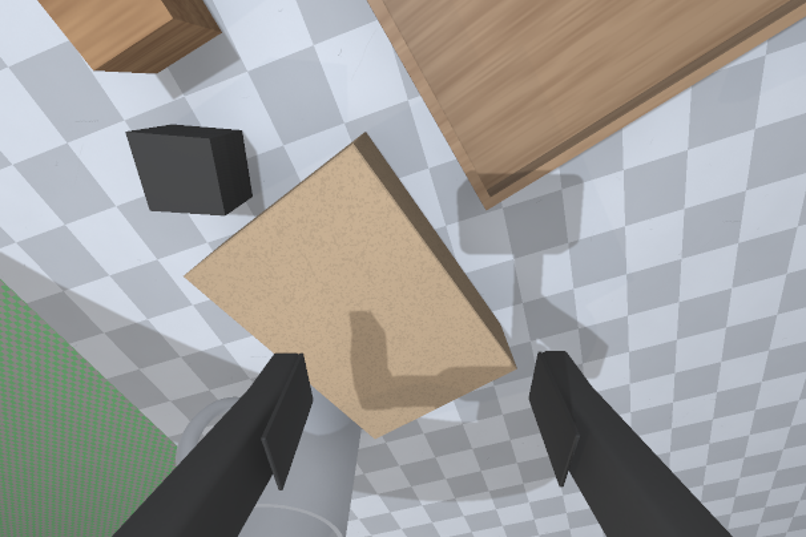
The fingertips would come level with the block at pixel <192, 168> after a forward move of 3.1 inches.
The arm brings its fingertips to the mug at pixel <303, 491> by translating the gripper 2.7 inches to the left, 4.4 inches down and 1.0 inches forward.
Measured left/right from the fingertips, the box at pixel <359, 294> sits 1.3 inches to the left.
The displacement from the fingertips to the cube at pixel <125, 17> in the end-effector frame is 4.4 inches to the left, 4.5 inches up and 2.9 inches forward.
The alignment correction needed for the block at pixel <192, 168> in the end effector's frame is 4.2 inches to the left and 2.3 inches up.
